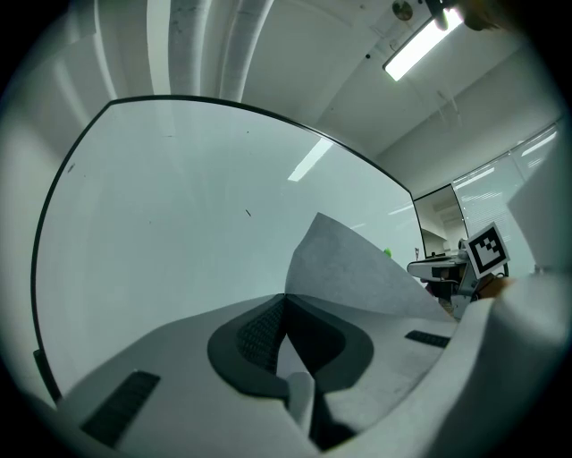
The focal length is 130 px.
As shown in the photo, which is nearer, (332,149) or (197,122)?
(197,122)

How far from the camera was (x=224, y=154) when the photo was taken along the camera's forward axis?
0.622ft

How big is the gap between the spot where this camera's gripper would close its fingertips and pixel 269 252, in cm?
7.9

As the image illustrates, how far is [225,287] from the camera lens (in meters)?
0.147

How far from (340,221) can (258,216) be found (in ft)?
0.520

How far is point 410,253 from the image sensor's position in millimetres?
375

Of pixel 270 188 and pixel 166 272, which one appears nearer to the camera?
pixel 166 272

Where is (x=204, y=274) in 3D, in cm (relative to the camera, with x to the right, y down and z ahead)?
(-9.6, 5.3, 14.1)

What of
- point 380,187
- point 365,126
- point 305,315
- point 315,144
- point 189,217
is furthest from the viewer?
point 365,126

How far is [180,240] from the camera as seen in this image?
0.456ft

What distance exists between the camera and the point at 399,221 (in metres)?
0.382

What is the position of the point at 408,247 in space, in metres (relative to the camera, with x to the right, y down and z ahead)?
(0.434, 0.063, 0.377)

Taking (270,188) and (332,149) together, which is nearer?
(270,188)

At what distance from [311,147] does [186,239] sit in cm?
30.4

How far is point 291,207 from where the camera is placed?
0.214 metres

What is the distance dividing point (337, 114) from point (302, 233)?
92.37 inches

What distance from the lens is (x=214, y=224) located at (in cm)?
16.0

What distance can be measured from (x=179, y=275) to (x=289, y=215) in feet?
0.556

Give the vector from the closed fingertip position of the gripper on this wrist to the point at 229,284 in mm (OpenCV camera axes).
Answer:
(-76, 13, 40)

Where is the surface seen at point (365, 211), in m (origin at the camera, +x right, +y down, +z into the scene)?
(0.195, -0.044, 0.299)

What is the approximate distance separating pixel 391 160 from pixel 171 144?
3.345 meters

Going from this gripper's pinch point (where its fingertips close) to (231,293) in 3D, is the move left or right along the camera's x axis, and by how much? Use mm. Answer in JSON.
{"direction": "left", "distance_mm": 73}

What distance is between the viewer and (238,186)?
0.186 m

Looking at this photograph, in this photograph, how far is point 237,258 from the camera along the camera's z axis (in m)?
0.162

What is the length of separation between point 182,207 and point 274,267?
0.479 ft

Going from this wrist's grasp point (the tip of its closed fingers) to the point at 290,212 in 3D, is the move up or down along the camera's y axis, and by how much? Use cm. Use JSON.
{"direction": "up", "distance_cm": 8.0}

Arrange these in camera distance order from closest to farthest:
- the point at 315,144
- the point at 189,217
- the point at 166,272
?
the point at 166,272, the point at 189,217, the point at 315,144
